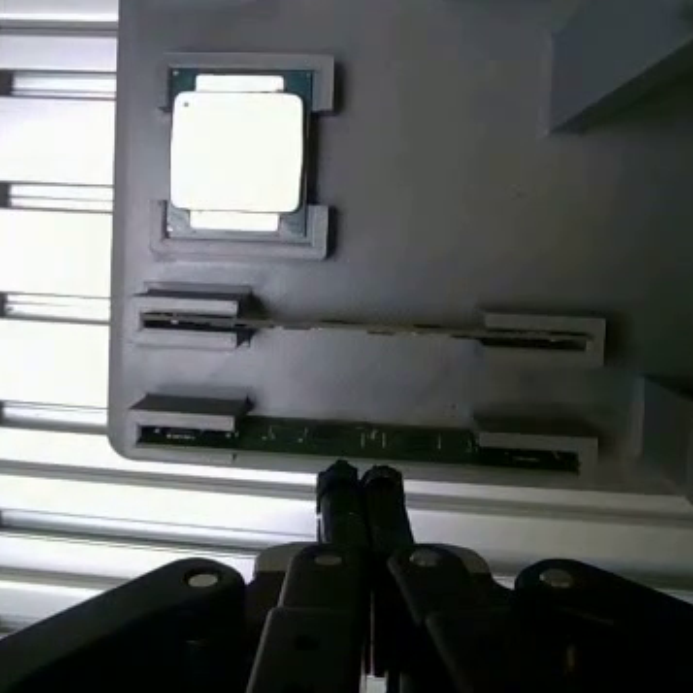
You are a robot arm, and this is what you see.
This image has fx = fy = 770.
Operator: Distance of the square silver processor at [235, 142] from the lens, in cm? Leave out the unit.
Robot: 24.0
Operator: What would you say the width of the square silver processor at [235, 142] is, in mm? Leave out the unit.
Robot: 41
